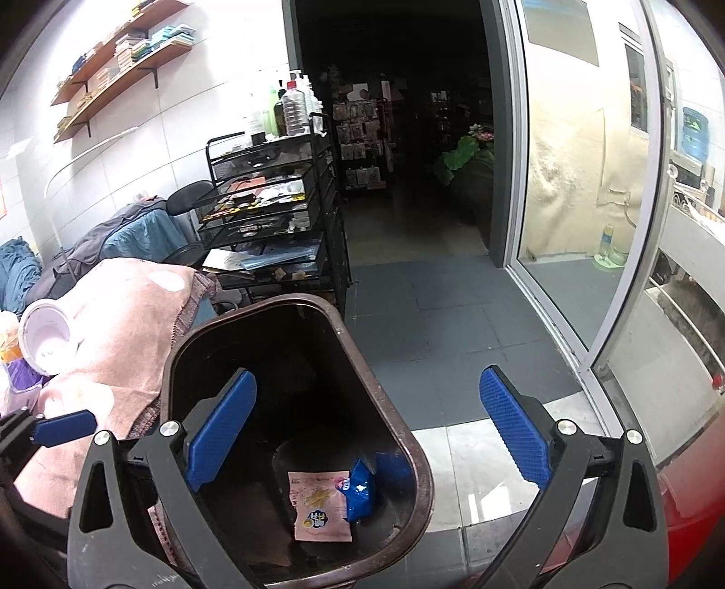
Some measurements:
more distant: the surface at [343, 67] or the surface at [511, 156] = surface at [343, 67]
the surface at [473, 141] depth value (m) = 1.69
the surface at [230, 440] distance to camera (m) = 0.08
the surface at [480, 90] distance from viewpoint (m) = 2.04
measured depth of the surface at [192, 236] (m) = 1.26
